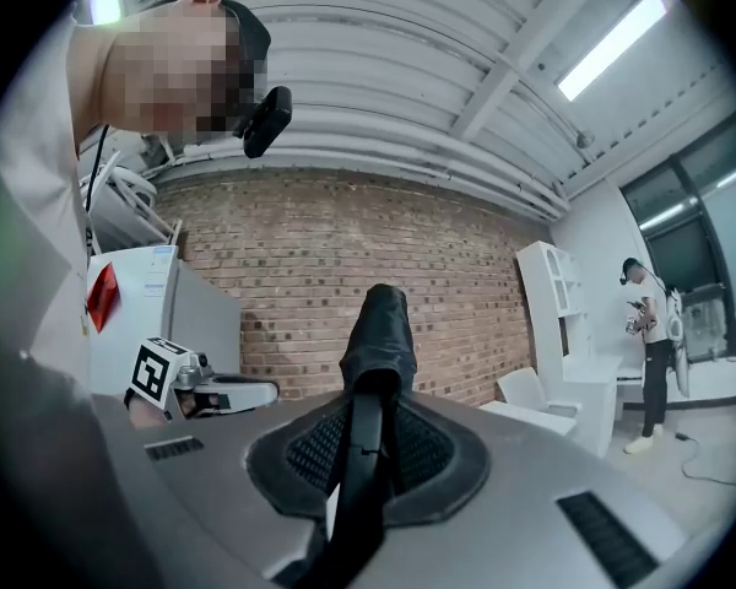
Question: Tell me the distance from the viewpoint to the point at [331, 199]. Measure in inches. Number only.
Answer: 47.0

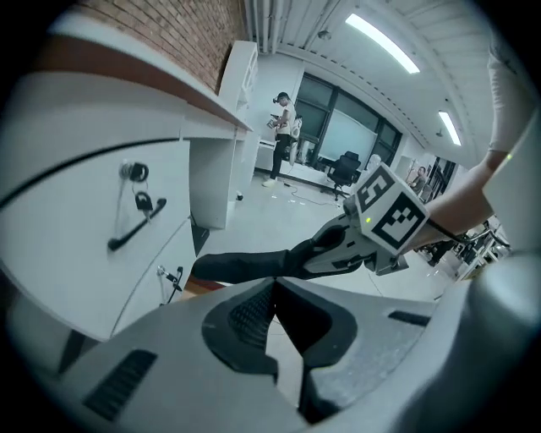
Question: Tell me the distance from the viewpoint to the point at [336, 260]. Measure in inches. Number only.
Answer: 6.5

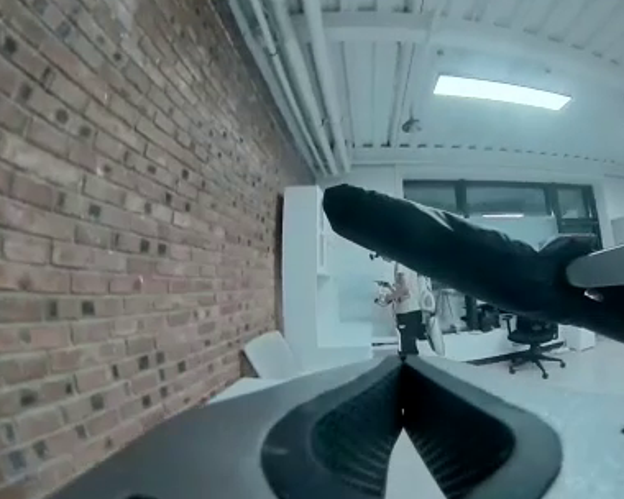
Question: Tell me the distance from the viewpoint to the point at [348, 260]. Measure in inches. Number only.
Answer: 117.0

